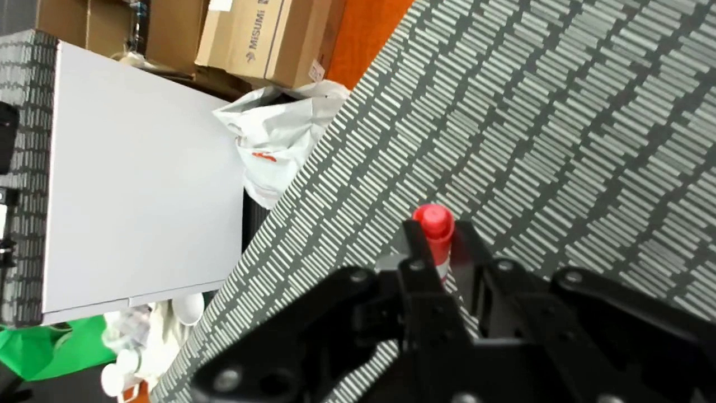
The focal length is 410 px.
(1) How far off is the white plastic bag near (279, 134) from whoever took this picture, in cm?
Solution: 84.7 centimeters
